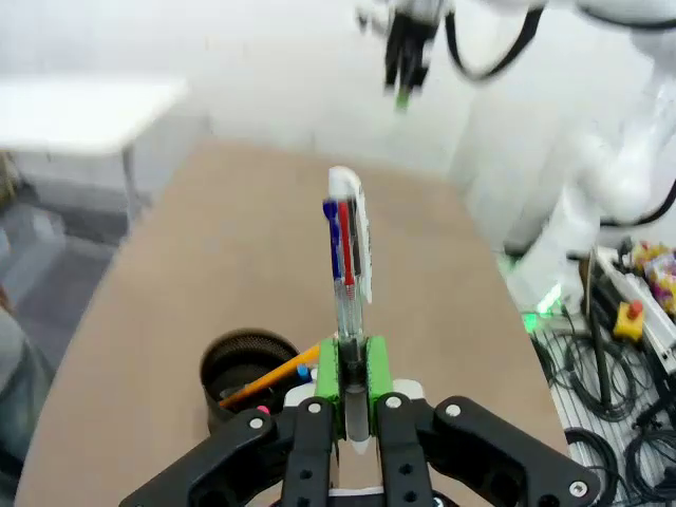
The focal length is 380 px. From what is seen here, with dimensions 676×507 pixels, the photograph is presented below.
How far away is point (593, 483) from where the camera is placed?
0.200ft

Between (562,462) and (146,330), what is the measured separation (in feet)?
1.360

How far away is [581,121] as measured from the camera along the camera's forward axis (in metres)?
1.633

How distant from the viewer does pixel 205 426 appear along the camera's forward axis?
323mm

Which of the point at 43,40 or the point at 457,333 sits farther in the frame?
the point at 43,40

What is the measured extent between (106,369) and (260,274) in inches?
9.14

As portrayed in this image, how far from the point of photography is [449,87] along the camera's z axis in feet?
5.198

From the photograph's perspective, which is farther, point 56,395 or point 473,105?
point 473,105

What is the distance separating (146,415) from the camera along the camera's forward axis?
0.312 metres

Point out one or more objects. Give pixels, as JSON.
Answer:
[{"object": "holder", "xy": [245, 372]}]

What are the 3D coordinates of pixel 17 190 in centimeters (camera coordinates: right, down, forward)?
(-201.0, -42.9, 177.0)

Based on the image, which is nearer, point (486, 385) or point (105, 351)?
point (105, 351)

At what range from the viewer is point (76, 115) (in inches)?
30.29

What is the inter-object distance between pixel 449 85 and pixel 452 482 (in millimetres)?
1660

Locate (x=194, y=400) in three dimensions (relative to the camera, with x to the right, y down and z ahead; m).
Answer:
(-0.140, 0.139, 0.340)

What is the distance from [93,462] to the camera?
0.260 m

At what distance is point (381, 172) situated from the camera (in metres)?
0.812
